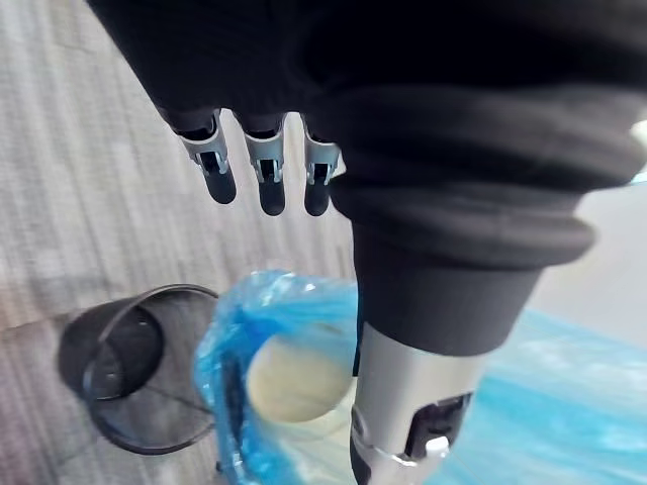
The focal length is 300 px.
**Question:** Tell me how far into the scene the spot at pixel (202,166) sits, measured from the camera. [cm]
**Answer:** It's 15.5cm away.

**Question:** I want to know how far the spot at pixel (25,329) is from the camera. [cm]
**Answer:** Depth: 44.5cm.

**Question:** Guess how far the spot at pixel (23,143) is from the lens. [cm]
**Answer:** Roughly 46.0cm from the viewpoint.

**Question:** The spot at pixel (111,76) is how far from the camera (cm)?
**Answer:** I'd estimate 55.4cm.

**Question:** Determine the distance from the spot at pixel (25,329) to the spot at pixel (23,143). [cm]
**Answer:** approx 28.0cm

**Question:** What's the z-distance of the spot at pixel (85,225) from the camera (cm)?
**Answer:** Estimated at 50.7cm.

